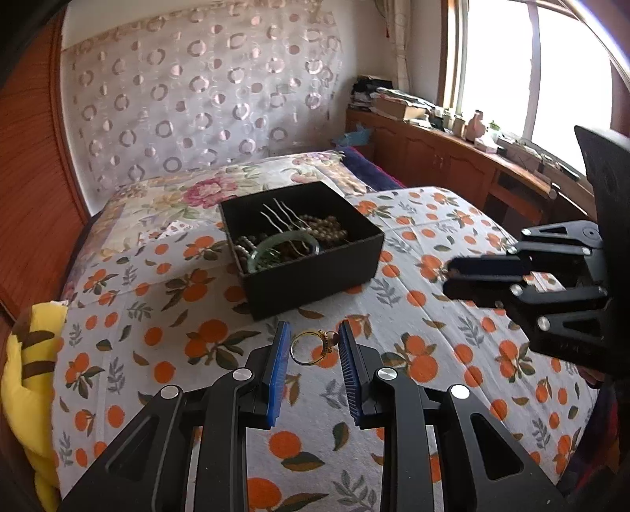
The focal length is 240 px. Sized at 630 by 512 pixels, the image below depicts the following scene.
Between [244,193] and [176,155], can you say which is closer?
[244,193]

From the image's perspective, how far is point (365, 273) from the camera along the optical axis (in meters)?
0.228

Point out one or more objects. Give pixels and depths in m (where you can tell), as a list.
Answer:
- small pearl (311, 347): 0.188 m
- black box (315, 272): 0.194 m
- yellow striped pillow (24, 378)
- green bangle (289, 246)
- orange-patterned cloth (453, 355): 0.178 m

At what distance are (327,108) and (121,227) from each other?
6.234 feet

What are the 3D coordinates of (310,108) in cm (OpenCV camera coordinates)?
(-3.6, -138.6, 178.2)

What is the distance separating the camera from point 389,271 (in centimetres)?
25.3

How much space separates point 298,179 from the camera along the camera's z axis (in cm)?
106.9

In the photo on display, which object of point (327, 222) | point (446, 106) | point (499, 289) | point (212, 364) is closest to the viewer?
point (499, 289)

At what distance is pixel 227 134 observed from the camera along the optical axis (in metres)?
1.683

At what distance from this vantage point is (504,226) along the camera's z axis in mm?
1312

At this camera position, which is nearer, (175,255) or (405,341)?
(405,341)

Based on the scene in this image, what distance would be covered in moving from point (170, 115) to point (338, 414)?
209.6 cm

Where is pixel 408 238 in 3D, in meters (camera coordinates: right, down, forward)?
(0.123, -0.038, 0.299)

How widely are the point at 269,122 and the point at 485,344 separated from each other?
83.46 inches

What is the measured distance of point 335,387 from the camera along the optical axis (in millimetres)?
163

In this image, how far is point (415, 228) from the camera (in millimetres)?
318

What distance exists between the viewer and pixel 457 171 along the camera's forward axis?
118.0cm

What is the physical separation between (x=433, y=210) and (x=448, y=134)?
140.2 centimetres
